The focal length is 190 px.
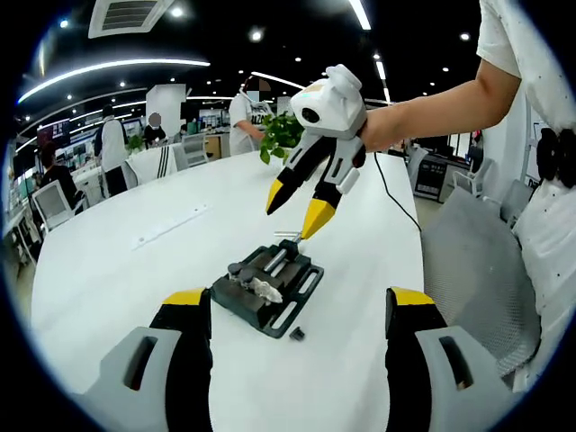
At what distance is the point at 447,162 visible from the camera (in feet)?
6.858

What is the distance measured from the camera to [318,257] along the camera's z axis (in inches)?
14.10

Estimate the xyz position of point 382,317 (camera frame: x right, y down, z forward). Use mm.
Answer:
(128, 159, 227)

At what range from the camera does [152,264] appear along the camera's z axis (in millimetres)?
300

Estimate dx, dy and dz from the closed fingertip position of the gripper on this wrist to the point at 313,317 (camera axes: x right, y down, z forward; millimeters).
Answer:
(22, 94, 122)

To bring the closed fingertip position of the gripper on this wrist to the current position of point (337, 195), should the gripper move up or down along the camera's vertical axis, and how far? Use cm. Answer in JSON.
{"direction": "up", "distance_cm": 7.3}

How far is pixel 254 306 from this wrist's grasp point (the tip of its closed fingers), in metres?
0.119

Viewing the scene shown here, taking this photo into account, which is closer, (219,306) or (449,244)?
(219,306)

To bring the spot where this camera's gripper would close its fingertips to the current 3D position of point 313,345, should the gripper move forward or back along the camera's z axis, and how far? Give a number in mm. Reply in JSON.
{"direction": "forward", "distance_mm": 80}

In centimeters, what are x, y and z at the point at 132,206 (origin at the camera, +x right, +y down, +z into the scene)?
(-63.3, -1.0, 53.9)

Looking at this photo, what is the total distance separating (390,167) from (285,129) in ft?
2.540

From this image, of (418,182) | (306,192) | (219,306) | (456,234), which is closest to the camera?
(219,306)

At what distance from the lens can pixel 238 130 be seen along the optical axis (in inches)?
62.08

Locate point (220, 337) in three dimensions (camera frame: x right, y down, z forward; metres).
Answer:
(-0.099, 0.170, 0.195)

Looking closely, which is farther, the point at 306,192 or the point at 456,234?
the point at 306,192

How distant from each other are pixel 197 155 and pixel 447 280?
3.383 metres

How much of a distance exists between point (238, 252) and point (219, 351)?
212mm

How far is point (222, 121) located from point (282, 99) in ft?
6.598

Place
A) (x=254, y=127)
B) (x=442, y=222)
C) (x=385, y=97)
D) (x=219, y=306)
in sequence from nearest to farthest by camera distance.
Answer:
1. (x=219, y=306)
2. (x=442, y=222)
3. (x=254, y=127)
4. (x=385, y=97)

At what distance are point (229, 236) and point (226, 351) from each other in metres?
0.273

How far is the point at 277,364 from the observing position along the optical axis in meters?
0.169

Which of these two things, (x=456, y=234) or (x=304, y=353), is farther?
(x=456, y=234)

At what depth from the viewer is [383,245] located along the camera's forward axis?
391 millimetres

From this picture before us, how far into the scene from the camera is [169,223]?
1.471ft

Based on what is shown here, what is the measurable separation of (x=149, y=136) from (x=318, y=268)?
4117 mm

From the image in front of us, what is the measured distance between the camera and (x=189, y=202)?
580 millimetres

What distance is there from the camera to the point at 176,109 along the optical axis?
4.043 meters
